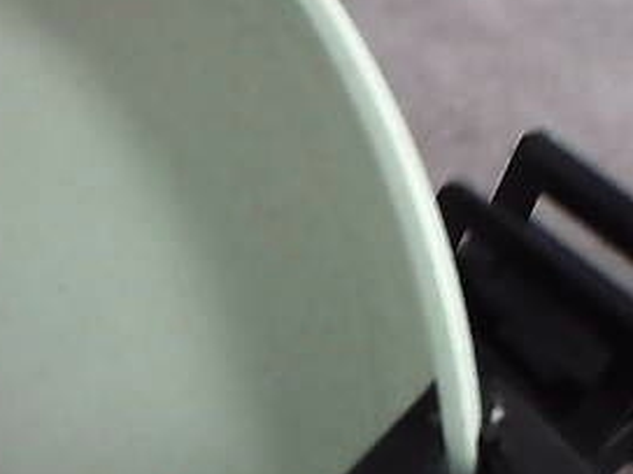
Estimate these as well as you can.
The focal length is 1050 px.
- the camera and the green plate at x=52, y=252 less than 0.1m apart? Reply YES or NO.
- NO
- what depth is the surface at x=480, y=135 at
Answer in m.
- 0.588m
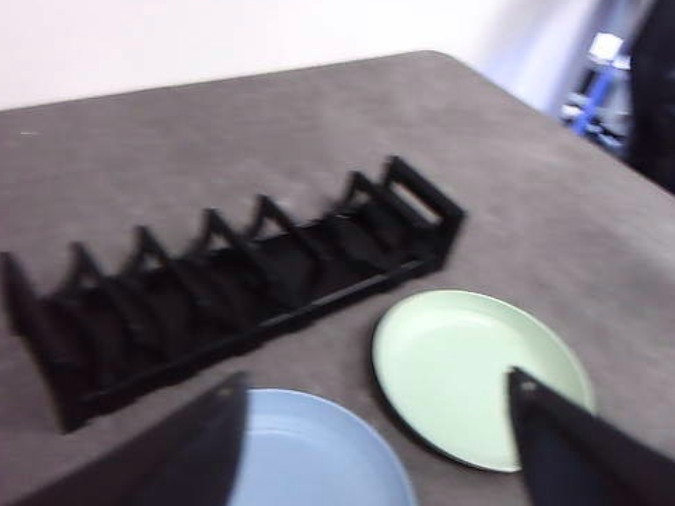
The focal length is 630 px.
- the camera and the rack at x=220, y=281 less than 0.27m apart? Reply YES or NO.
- NO
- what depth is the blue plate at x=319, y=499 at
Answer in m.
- 0.457m
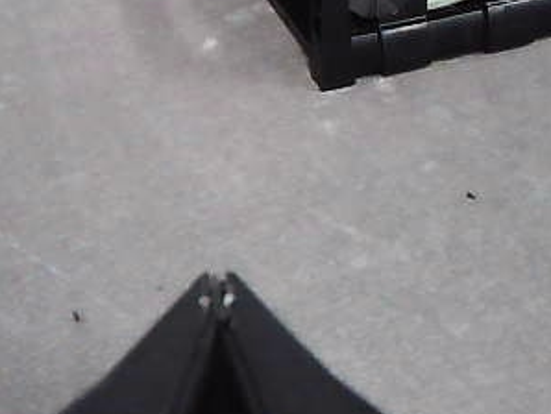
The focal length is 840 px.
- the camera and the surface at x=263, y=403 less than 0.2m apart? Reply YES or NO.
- YES
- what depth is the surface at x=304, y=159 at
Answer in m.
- 0.330m
